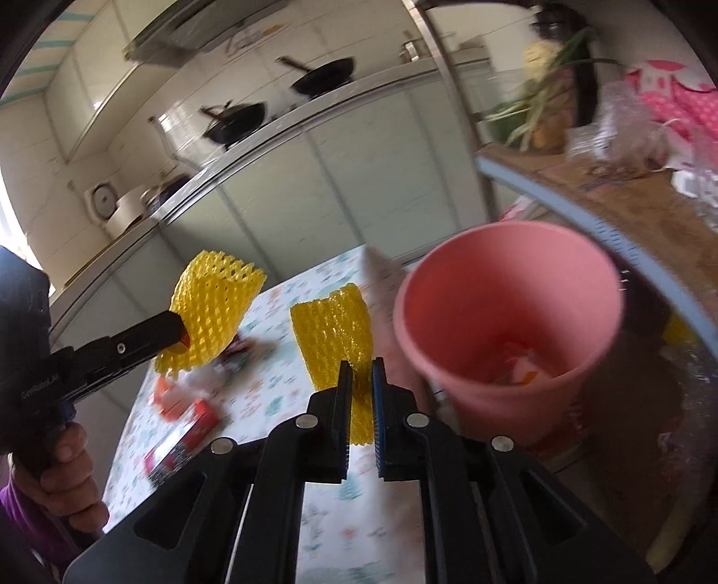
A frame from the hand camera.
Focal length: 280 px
The depth of the bucket at pixel (507, 315) is 0.370 m.
Going straight from the spot at (190, 294) to the spot at (203, 507) covers 0.118 m.
In camera coordinates, the counter at pixel (287, 387) has a depth of 0.277 m.
